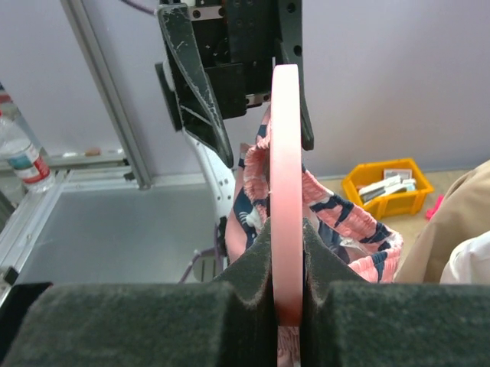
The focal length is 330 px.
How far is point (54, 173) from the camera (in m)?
0.903
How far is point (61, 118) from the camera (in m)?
0.898
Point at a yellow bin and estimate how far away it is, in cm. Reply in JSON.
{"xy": [404, 202], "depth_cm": 75.5}
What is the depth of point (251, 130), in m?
0.821
